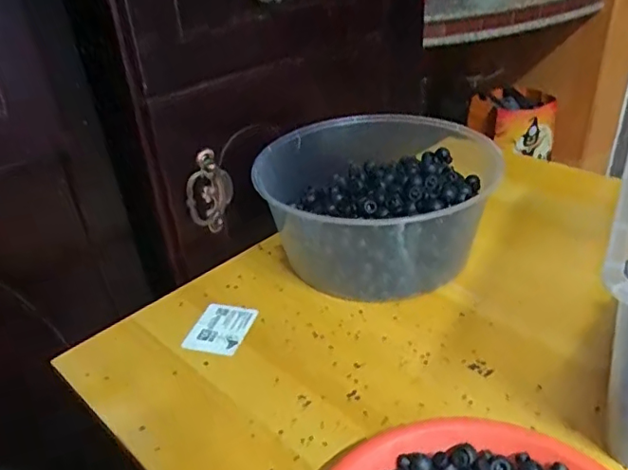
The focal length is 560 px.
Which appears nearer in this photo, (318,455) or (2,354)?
(318,455)

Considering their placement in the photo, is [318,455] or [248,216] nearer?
[318,455]

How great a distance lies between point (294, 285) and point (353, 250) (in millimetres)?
77

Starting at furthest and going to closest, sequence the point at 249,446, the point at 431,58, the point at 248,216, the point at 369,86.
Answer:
the point at 431,58 → the point at 248,216 → the point at 369,86 → the point at 249,446

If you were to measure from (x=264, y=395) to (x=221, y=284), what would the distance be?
157mm

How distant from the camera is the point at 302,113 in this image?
2.184 ft

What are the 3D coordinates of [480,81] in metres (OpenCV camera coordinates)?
(0.456, -0.422, 1.526)

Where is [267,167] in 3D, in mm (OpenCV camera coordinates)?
(-49, -71, 582)

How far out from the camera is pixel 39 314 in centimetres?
56.3

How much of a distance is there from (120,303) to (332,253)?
9.98 inches

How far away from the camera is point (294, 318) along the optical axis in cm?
50.0

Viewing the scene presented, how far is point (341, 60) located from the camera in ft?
2.057

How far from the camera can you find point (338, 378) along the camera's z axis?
16.94 inches

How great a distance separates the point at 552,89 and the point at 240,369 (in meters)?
1.321

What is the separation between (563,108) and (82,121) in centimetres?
126.0

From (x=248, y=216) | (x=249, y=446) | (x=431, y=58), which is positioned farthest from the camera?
(x=431, y=58)

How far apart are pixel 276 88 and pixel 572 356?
1.255 ft

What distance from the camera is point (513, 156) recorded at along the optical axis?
73.3 centimetres

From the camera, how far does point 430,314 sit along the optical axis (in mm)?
483

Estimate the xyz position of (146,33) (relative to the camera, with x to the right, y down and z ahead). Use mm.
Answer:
(-171, -206, 569)

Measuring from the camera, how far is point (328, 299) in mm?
512

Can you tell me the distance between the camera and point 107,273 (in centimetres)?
55.9

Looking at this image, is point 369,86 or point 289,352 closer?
point 289,352
